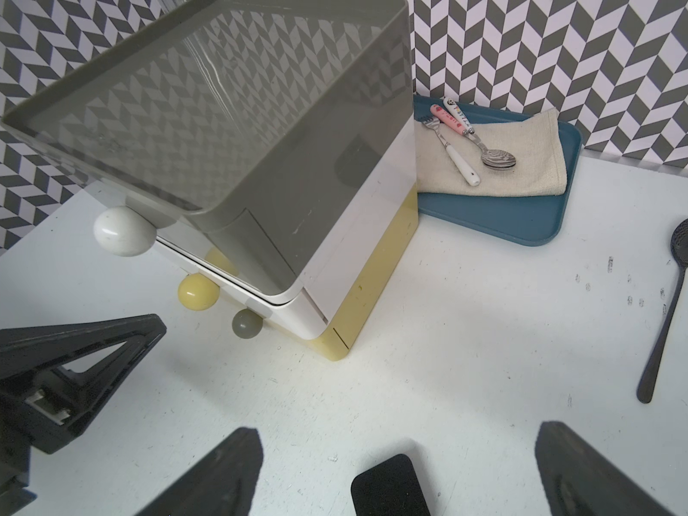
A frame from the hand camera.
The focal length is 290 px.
Q: Tell me the distance between the camera and pixel (175, 436).
A) 0.31 metres B) 0.59 metres
A: A
Q: Next: depth of pixel (39, 212) minus depth of pixel (296, 179).
A) 0.39 metres B) 0.19 metres
A: A
Q: pixel (554, 185) or pixel (392, 486) nearer to camera
A) pixel (392, 486) B) pixel (554, 185)
A: A
Q: Depth estimate for pixel (286, 234), please.
A) 0.17 metres B) 0.25 metres
A: A
Q: Check whether the distance from the camera to pixel (509, 333) is below 0.52 metres.
A) No B) Yes
A: B
Q: If you measured straight from pixel (509, 333) to pixel (392, 486) with a ruler, what would you get?
A) 0.32 metres B) 0.18 metres C) 0.10 metres
A: B
